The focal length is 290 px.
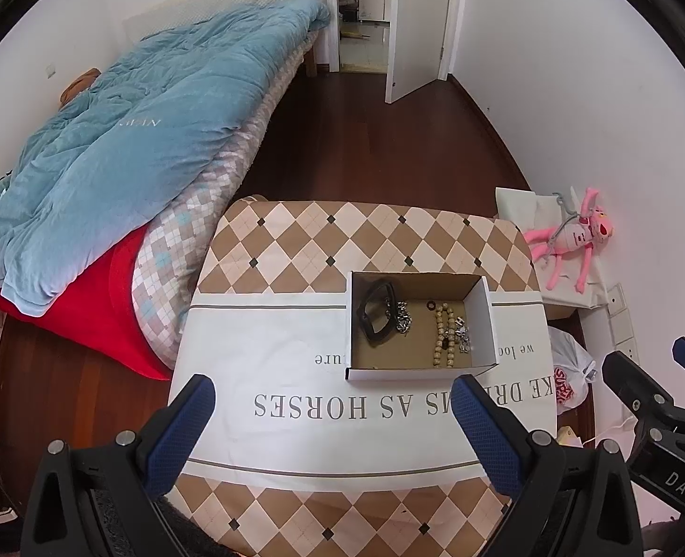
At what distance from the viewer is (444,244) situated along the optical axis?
1.504 ft

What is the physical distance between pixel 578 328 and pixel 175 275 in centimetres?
118.2

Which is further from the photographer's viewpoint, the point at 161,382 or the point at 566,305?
the point at 161,382

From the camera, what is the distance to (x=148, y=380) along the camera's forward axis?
739 millimetres

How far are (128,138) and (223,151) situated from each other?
24.1 cm

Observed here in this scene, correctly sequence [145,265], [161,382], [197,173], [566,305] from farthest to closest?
[161,382]
[566,305]
[197,173]
[145,265]

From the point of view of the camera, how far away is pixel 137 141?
37.5 cm

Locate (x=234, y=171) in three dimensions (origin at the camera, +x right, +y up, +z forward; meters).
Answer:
(-0.238, 0.241, 0.583)

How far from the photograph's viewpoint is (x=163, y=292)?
40.4 cm

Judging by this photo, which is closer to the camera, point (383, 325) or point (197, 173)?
point (383, 325)

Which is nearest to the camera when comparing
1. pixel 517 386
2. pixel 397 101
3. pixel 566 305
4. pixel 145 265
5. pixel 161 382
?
pixel 517 386

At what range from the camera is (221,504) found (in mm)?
261

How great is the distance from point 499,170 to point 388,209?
3.808ft

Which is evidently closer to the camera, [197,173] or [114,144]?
[114,144]

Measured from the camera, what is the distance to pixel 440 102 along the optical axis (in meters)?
1.619

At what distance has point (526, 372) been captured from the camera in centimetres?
35.1

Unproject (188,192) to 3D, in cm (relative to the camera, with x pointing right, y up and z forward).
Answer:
(-30.2, 17.4, 49.4)

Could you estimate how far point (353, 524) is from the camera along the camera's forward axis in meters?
0.257

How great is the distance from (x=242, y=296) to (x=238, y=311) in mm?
25

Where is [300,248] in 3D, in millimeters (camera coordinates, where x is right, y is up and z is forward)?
(-67, 48, 453)

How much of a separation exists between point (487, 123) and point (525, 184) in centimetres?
56.0

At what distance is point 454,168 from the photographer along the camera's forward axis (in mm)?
1252

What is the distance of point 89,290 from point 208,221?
26.9 cm
